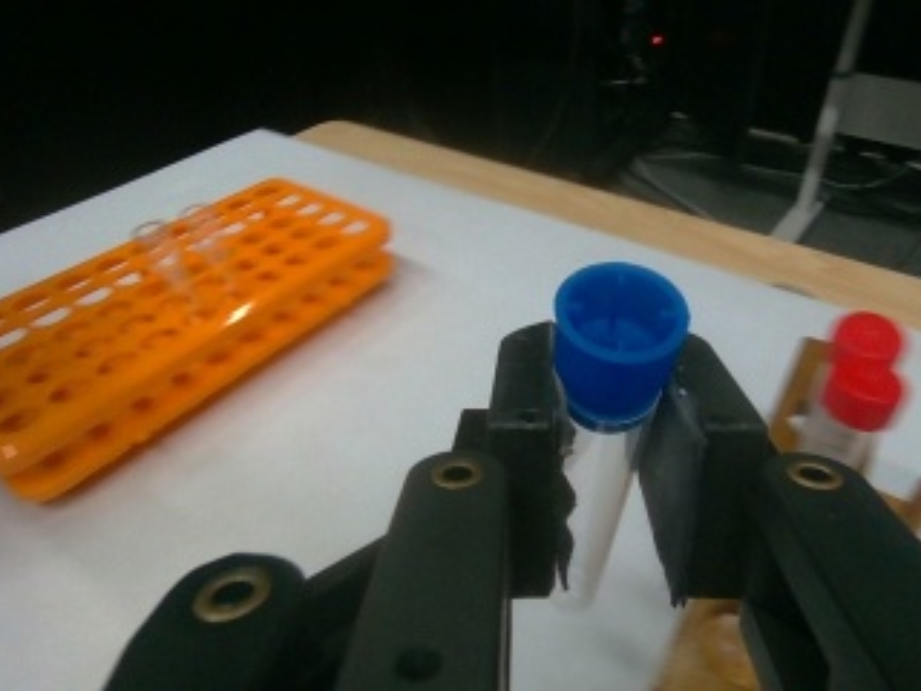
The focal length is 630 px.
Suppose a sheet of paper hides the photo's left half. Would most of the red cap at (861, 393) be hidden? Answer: No
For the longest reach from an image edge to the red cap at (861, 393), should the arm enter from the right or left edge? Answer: Left
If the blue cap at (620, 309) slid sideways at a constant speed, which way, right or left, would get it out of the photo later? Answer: Left
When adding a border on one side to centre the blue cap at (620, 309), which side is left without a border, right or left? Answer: Left
